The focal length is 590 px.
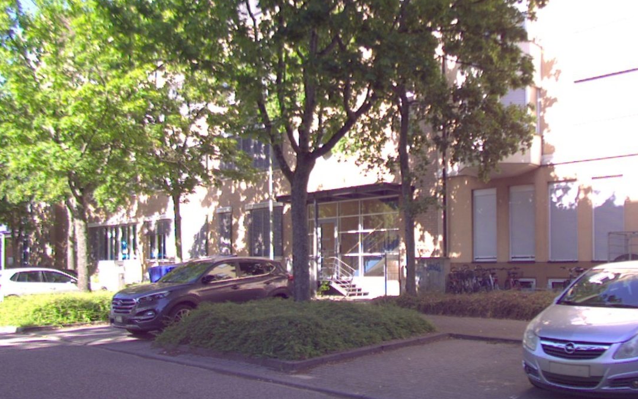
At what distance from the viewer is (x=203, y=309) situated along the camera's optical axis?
12.6 meters

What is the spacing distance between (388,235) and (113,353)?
1675 centimetres

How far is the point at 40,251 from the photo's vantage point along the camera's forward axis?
45.8 m

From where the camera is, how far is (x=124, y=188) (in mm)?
26537

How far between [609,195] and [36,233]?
1357 inches

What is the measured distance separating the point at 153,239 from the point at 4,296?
1735cm

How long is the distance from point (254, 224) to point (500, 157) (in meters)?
15.5

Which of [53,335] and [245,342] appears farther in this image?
[53,335]

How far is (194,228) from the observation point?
105ft

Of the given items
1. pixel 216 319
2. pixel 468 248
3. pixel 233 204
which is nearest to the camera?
pixel 216 319

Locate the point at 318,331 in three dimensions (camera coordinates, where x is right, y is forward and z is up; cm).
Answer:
(-1, 923, -203)

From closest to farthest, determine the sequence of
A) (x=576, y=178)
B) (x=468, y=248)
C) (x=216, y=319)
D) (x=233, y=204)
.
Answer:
(x=216, y=319), (x=576, y=178), (x=468, y=248), (x=233, y=204)

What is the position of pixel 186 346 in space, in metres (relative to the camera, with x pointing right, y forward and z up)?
(-2.34, 10.54, -2.55)

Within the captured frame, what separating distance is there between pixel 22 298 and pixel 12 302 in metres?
0.55

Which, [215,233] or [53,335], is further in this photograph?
[215,233]

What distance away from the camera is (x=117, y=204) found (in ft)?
91.9

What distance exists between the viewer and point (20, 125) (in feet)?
58.9

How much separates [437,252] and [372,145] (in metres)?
4.70

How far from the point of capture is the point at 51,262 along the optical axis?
146ft

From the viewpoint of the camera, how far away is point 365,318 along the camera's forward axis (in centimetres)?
1051

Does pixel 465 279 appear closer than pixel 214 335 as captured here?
No

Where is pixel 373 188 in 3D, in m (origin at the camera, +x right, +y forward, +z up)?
(1.98, 21.33, 0.36)

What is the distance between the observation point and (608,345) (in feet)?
18.4
